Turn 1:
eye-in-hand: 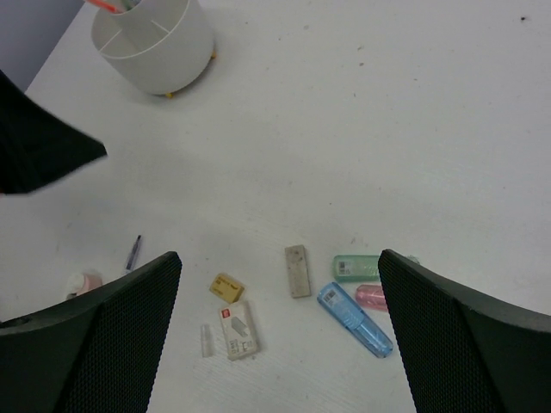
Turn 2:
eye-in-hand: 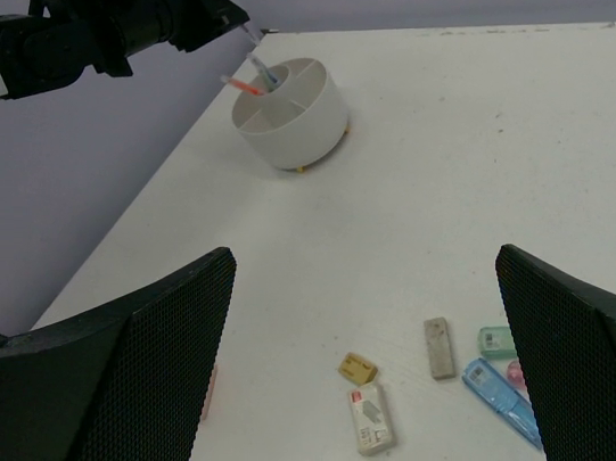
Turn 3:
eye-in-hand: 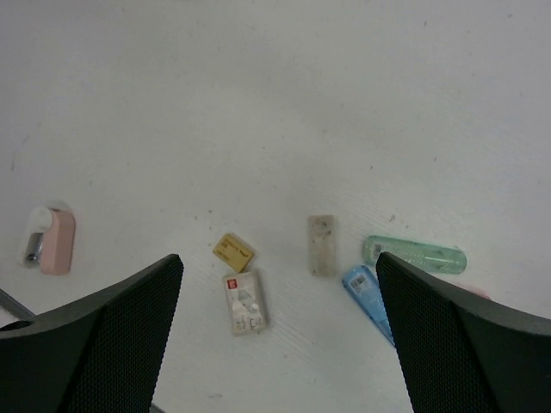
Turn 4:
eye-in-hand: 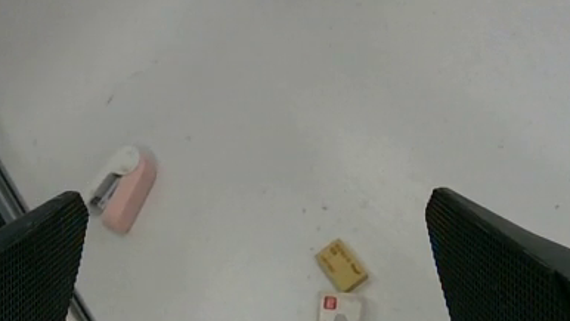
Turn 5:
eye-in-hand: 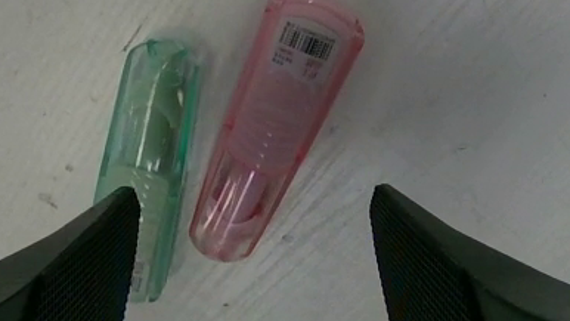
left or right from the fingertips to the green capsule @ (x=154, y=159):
Left.
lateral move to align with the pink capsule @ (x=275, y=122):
5 mm to the right.
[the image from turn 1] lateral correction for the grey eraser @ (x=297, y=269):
Right.
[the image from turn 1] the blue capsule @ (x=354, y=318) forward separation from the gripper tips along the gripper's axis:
47 mm.
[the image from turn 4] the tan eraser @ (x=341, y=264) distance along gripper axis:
99 mm.
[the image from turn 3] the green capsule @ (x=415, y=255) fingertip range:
181 mm.
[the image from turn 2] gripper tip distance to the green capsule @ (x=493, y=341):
290 mm.
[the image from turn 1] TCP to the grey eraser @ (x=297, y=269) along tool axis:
101 mm.
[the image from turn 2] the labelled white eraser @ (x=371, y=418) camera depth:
391 mm.
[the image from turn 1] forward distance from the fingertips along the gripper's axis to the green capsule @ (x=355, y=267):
93 mm.
